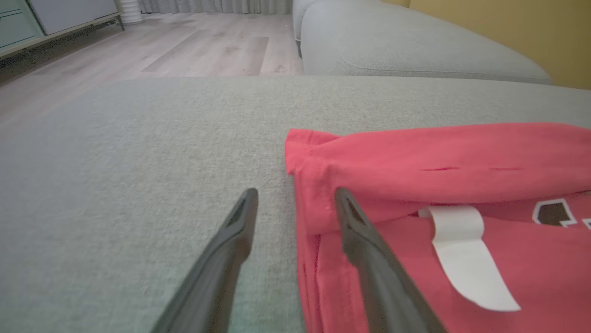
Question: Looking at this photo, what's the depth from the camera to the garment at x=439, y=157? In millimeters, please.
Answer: 144

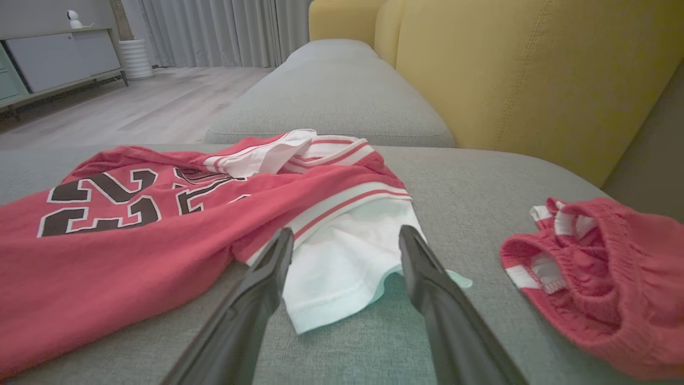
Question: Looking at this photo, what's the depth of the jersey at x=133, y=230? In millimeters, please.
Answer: 165

